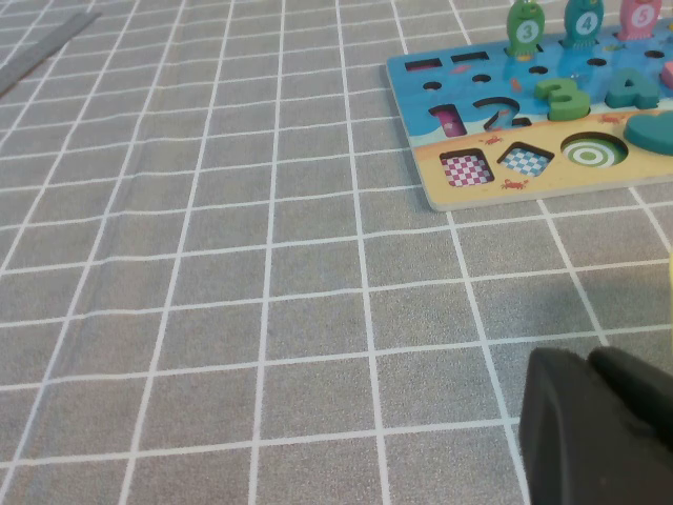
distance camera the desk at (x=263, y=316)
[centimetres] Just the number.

29.2

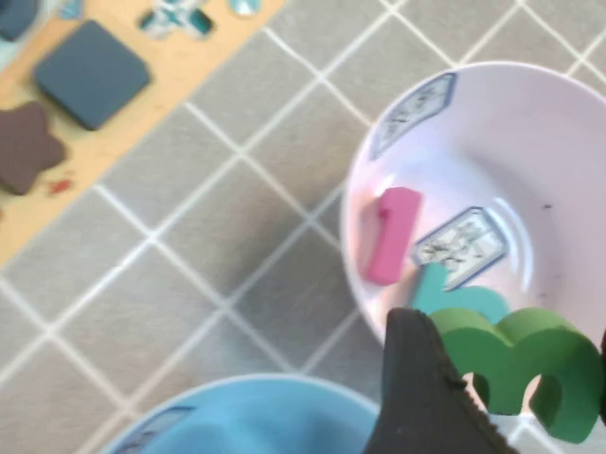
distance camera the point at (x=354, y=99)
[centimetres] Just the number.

25.1

